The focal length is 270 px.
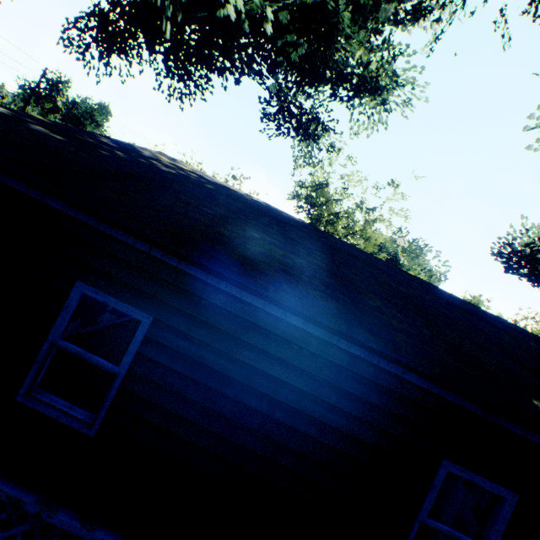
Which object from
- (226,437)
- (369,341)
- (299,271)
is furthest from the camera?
(226,437)

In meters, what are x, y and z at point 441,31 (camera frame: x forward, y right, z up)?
(6.63, 4.22, 5.86)

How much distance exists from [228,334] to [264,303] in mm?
1395

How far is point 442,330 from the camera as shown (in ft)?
11.6

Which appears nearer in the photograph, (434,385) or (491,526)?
(434,385)

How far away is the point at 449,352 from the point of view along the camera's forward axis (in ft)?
9.12

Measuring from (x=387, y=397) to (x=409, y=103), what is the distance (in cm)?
2873

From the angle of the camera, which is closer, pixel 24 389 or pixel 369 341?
pixel 369 341

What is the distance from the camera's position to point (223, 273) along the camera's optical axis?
2.03 meters

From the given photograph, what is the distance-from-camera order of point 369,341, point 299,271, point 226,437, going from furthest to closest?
point 226,437 > point 299,271 > point 369,341

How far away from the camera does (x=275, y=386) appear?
3326mm

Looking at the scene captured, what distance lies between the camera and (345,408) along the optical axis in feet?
10.9

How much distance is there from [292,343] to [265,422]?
1008mm

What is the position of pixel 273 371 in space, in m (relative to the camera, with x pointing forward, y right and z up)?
(3.33, 0.05, -1.25)

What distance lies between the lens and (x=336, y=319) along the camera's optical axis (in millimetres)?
2211

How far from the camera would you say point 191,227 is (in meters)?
2.74

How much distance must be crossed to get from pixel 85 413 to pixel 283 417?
8.41 feet

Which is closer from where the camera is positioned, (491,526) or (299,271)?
(299,271)

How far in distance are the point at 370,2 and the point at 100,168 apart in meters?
5.91

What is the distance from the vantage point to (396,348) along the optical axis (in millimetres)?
2215

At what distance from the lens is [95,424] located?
325 centimetres

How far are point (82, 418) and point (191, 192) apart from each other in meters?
3.47

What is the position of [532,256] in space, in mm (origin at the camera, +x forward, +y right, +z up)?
(12586, 12252, 610)
